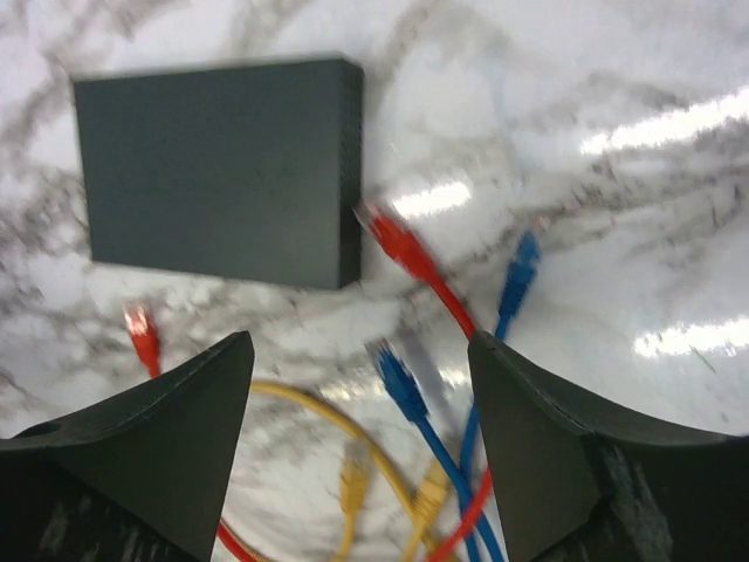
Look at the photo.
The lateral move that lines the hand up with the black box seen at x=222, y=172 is 65 mm to the left.
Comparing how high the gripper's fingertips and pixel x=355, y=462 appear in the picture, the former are higher.
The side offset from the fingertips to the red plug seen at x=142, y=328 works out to 141 mm to the left.
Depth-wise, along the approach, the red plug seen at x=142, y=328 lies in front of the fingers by 83 mm.
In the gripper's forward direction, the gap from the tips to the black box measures 97 mm.
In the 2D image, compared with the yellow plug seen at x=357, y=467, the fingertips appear higher.
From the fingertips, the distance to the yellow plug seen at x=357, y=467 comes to 122 mm.
